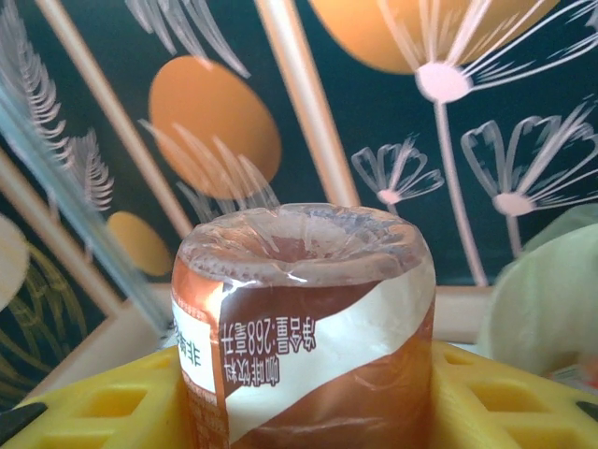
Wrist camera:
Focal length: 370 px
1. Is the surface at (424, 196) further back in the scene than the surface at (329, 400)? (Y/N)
Y.
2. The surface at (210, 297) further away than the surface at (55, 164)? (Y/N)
N.
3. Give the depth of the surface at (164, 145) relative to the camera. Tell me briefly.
Its depth is about 61.5 cm.
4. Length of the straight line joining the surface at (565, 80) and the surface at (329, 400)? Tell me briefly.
I'd say 42.0 cm.
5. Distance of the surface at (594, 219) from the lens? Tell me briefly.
The camera is 30.0 cm from the surface at (594, 219).
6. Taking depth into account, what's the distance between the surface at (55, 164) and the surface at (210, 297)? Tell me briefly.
The distance is about 86.6 cm.
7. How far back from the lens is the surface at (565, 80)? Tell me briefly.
That's 35.2 cm.
